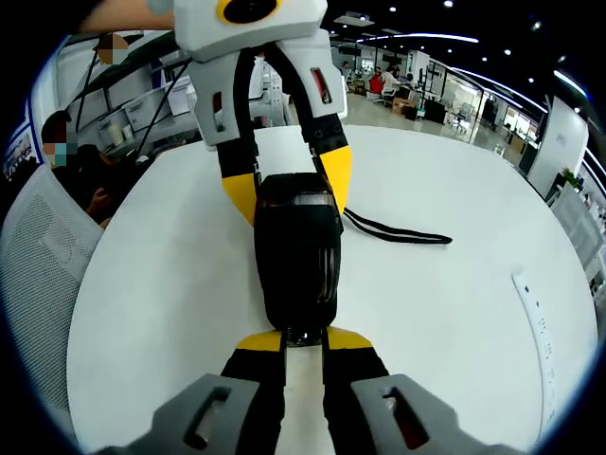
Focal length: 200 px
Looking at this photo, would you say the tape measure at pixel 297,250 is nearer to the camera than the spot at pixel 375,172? yep
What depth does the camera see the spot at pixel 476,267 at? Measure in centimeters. 16.2cm
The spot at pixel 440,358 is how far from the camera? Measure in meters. 0.108m
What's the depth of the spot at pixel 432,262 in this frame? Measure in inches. 6.7in
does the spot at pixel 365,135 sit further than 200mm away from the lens yep
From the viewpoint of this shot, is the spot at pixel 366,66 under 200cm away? nope
